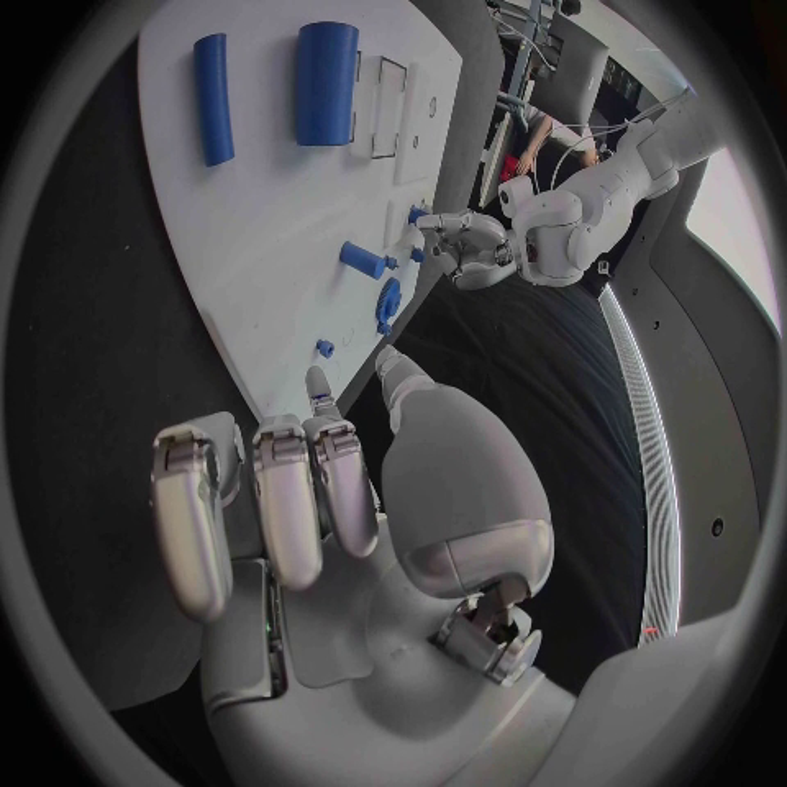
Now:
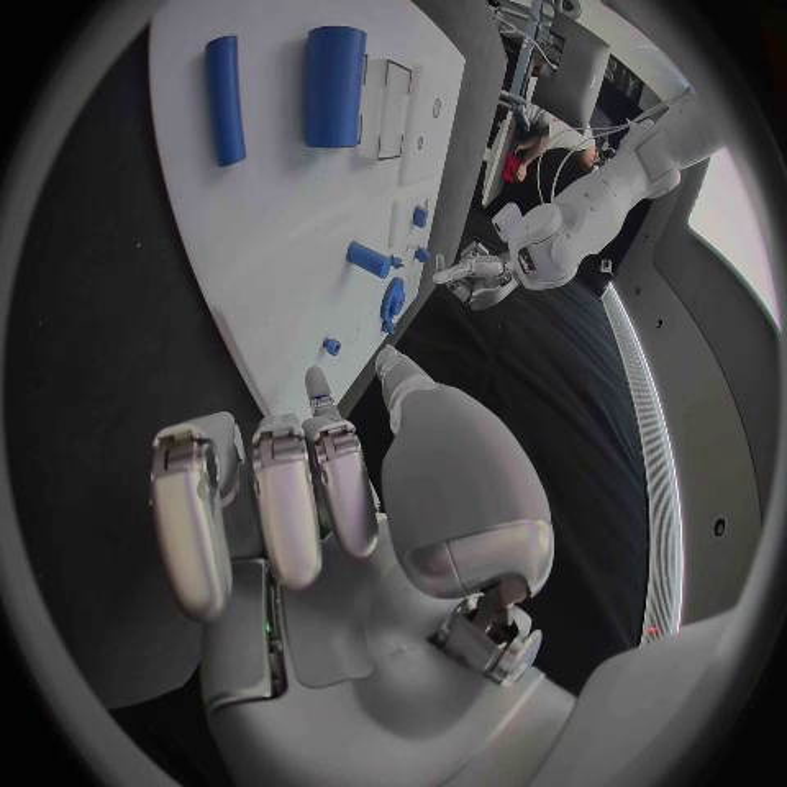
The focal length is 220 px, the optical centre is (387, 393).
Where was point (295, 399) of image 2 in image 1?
[290, 400]
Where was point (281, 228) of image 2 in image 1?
[271, 228]
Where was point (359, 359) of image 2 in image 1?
[355, 361]
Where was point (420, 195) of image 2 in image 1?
[416, 195]
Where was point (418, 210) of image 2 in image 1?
[414, 210]
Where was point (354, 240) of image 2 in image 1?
[348, 240]
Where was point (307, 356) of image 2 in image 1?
[301, 358]
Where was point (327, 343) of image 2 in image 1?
[320, 345]
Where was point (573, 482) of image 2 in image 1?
[570, 484]
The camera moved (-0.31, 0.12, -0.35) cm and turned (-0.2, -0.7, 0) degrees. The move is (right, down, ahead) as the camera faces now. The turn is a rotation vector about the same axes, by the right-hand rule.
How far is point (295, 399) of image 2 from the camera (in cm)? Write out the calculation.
In image 1: (290, 400)
Lens distortion: small
Corrected for the turn = (290, 400) rotated by (0.2, 0.7, 0) degrees = (293, 399)
Parallax in x = 293 - 295 = -2 px, too small to triangulate
Estimated depth ≈ 19.9 cm
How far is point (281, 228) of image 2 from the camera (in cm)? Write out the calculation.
In image 1: (271, 228)
Lens distortion: too large to triangulate
Estimated depth ≈ 11.4 cm
